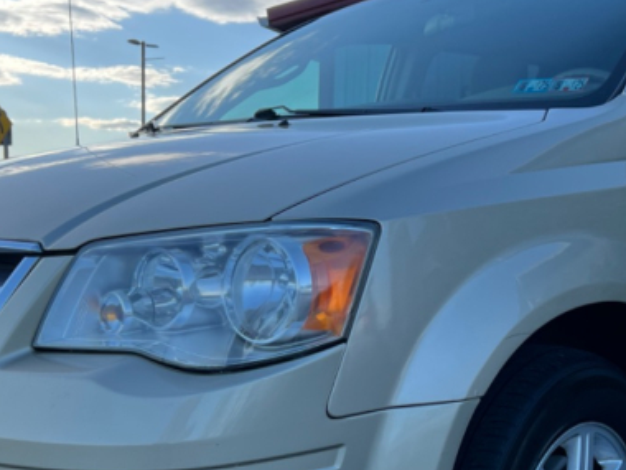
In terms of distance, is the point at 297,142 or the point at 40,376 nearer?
the point at 40,376

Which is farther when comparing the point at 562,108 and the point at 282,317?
the point at 562,108

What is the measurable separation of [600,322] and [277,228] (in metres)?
0.85

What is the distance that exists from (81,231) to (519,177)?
0.79 metres

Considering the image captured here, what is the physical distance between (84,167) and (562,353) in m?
1.02

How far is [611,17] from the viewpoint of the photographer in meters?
2.49

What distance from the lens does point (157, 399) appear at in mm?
1498

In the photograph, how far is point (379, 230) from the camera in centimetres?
164

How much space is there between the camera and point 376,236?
5.35ft

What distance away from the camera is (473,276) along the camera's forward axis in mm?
1720

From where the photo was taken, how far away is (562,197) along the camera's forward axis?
1919 mm

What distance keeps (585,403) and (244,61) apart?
191cm

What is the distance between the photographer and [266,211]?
166cm

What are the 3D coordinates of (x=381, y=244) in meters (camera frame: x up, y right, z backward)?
(-0.02, 0.11, -1.62)

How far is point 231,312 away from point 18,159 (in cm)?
96

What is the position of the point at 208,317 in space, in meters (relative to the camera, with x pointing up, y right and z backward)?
(-0.13, -0.16, -1.58)

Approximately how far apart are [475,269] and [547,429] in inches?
13.1

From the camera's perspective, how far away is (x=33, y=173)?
208cm

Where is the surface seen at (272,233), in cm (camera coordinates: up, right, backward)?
(0, -6, -163)

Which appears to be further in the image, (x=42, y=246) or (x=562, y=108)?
(x=562, y=108)

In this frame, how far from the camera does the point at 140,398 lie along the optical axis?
1.51 meters
